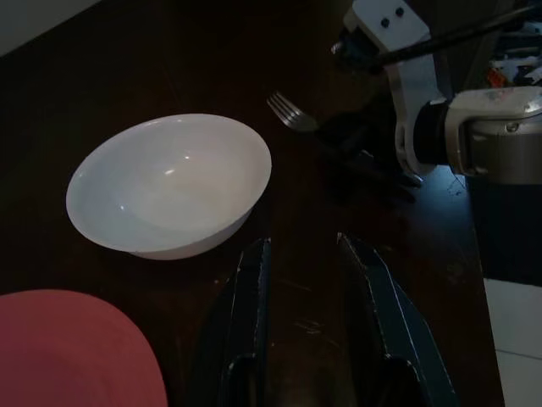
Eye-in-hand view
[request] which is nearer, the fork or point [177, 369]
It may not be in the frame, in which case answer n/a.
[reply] point [177, 369]
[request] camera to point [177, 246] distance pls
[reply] 216 mm
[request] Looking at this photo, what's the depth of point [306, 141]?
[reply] 337 mm
